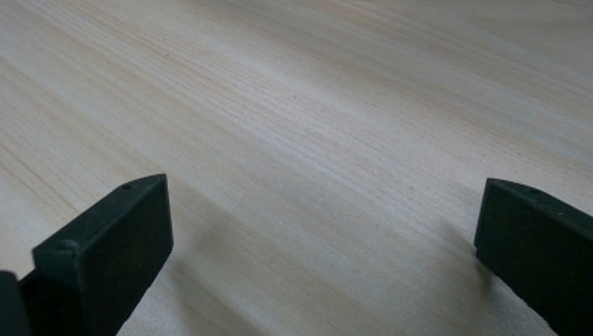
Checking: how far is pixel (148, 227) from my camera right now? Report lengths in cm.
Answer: 7.1 centimetres.
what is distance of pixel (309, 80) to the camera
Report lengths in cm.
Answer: 13.6 centimetres.
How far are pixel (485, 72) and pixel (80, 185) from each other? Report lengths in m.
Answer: 0.164 metres.
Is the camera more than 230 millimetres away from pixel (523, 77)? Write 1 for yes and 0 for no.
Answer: 0
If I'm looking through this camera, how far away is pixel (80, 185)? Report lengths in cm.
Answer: 11.6 centimetres.
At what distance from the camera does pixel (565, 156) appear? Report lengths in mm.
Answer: 114 millimetres.
